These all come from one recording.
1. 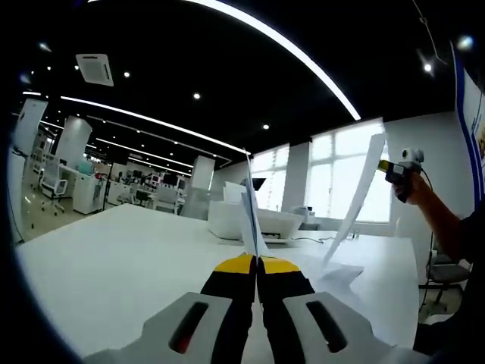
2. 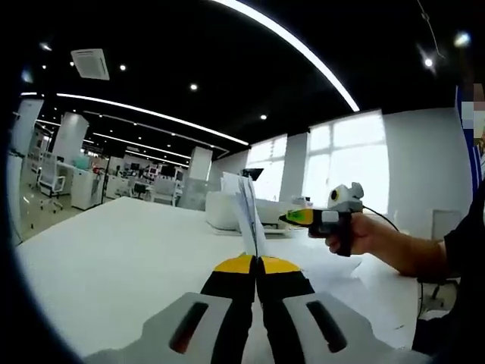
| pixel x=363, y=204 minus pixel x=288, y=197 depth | -1358mm |
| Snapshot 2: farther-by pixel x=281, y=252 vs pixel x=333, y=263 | 93mm |
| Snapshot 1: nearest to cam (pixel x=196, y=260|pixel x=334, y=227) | pixel x=196, y=260 |
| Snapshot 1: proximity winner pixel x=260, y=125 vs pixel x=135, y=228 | pixel x=135, y=228 |
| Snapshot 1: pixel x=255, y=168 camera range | 5117mm |
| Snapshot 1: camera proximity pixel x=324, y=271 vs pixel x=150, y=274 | pixel x=150, y=274 |
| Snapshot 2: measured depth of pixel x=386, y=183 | 1798mm |
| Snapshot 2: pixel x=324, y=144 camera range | 2956mm |
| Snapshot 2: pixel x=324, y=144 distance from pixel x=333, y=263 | 3053mm |
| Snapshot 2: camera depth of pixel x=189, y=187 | 1376mm |
